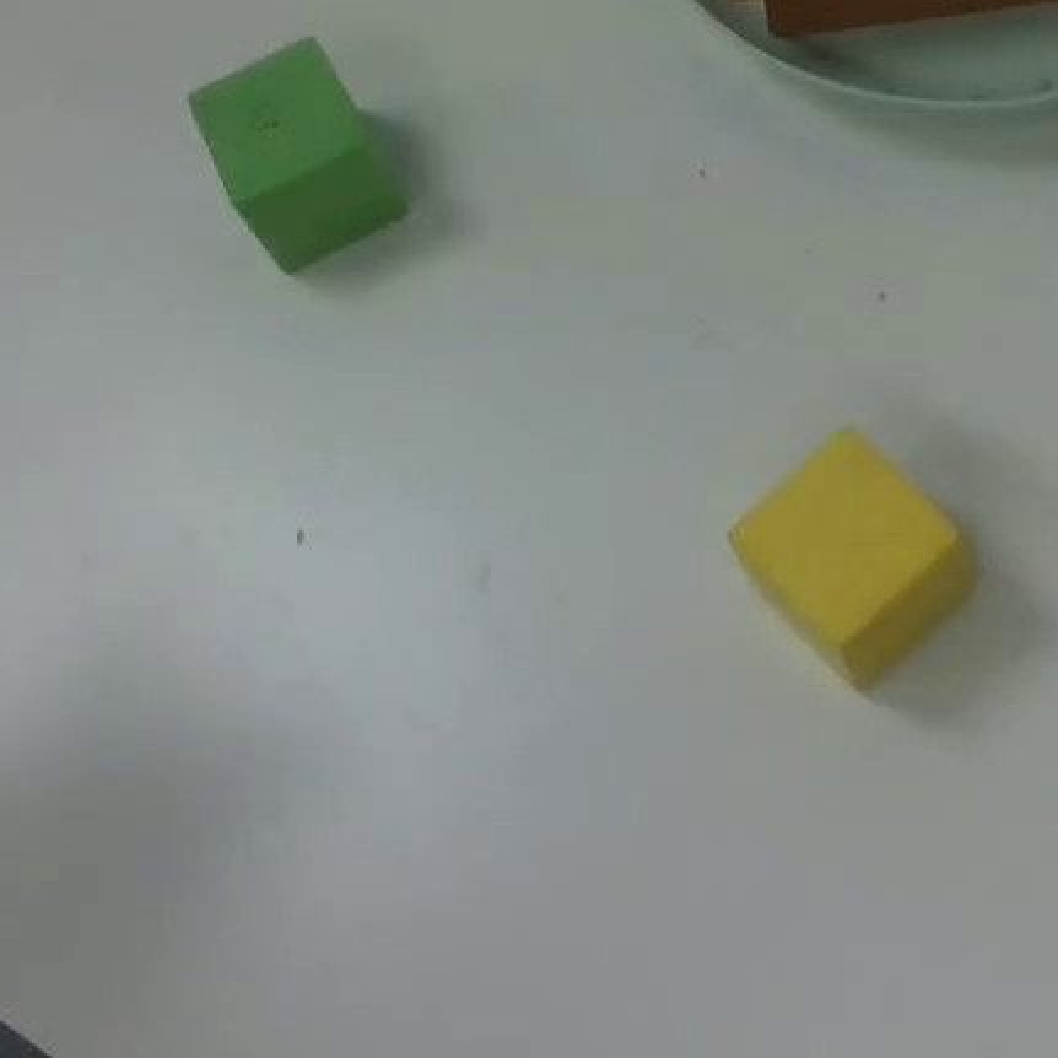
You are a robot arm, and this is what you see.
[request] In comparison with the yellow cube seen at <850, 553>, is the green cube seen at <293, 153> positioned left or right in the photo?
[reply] left
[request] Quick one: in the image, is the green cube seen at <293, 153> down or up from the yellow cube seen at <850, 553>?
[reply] up
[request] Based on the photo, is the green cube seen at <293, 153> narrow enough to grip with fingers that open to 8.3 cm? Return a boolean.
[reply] true
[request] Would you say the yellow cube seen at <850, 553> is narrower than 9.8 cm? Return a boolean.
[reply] true
